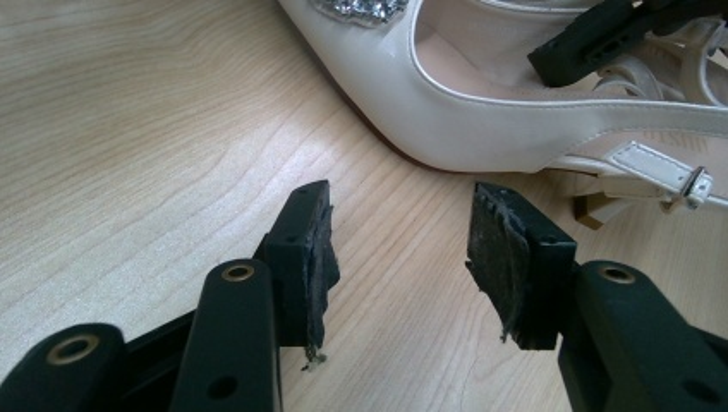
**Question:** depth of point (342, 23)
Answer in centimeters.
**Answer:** approx. 14.7 centimeters

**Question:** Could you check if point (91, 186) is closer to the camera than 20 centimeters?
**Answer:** yes

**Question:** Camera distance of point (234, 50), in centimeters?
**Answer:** approx. 15.8 centimeters

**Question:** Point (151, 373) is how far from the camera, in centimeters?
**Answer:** approx. 6.3 centimeters

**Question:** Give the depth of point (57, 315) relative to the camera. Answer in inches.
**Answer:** approx. 4.0 inches

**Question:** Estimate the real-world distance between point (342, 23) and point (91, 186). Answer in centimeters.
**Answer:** approx. 10.7 centimeters

